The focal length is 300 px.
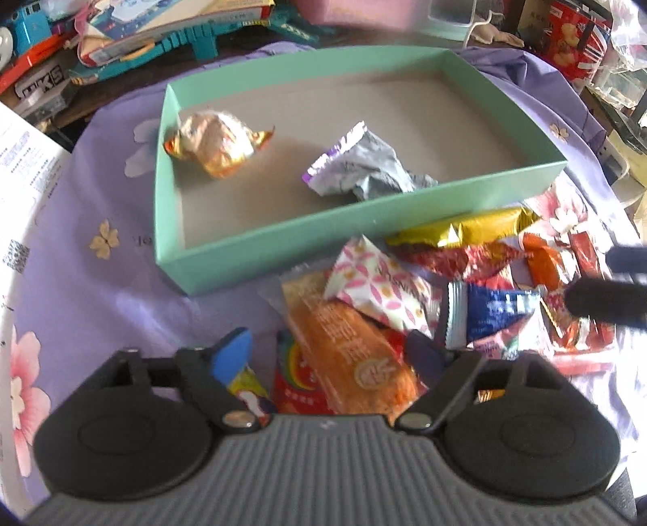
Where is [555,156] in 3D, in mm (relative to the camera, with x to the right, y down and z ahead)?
(251, -113, 245)

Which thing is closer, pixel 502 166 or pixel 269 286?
pixel 269 286

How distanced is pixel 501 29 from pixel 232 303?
0.983 meters

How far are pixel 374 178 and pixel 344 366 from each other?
140mm

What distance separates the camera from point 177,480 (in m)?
0.038

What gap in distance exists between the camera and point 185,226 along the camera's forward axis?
23.9cm

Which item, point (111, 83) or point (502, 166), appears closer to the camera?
point (502, 166)

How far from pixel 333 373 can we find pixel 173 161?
0.235 meters

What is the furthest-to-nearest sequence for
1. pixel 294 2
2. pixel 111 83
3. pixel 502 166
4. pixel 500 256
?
pixel 294 2
pixel 111 83
pixel 502 166
pixel 500 256

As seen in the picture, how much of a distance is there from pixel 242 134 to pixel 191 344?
0.173m

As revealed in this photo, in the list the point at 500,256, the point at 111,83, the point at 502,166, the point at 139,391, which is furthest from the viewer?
the point at 111,83

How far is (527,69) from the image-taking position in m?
0.389

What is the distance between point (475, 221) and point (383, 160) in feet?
0.300

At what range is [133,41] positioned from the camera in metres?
0.299

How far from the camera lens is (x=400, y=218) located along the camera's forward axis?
217 millimetres

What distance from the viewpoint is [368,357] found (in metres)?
0.145

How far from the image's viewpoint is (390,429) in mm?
57

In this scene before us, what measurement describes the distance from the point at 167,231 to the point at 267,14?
1.339 ft

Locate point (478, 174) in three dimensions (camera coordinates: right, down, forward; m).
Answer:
(0.160, -0.090, 0.279)

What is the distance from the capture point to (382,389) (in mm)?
135

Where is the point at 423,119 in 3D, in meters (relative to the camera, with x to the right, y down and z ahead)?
(0.115, -0.169, 0.320)

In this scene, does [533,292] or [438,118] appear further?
[438,118]

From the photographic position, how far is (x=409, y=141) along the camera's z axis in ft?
0.976
